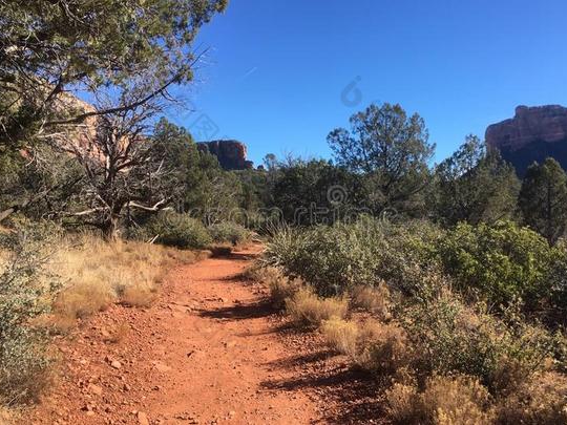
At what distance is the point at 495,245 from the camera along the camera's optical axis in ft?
23.8

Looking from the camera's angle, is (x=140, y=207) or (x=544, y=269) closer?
(x=544, y=269)

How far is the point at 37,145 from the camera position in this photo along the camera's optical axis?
7267 mm

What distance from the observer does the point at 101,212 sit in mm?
16493

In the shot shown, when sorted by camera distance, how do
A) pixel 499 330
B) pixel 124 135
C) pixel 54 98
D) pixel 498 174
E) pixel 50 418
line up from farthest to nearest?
1. pixel 498 174
2. pixel 124 135
3. pixel 54 98
4. pixel 499 330
5. pixel 50 418

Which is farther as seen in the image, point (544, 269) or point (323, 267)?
point (323, 267)

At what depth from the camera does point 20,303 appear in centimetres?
380

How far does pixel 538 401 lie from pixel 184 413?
3.14 meters

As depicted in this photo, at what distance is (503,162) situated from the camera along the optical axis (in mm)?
23064

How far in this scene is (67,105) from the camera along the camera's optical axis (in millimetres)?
7428

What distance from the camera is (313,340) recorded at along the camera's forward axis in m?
6.22

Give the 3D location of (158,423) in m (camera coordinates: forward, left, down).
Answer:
(3.87, 1.15, 1.94)

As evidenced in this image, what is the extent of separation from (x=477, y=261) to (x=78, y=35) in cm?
659

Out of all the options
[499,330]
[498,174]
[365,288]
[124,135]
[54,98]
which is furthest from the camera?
[498,174]

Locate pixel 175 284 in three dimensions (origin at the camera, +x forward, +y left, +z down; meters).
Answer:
(10.65, 2.73, 1.84)

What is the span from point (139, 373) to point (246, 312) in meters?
3.34

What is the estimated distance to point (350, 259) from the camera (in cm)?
812

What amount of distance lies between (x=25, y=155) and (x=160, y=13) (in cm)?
406

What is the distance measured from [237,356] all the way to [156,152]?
13695 mm

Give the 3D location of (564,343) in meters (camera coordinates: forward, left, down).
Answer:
(4.17, -2.81, 1.31)

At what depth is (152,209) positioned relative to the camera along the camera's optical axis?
710 inches

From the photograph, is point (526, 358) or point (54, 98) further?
point (54, 98)

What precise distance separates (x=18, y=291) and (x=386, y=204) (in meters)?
19.4
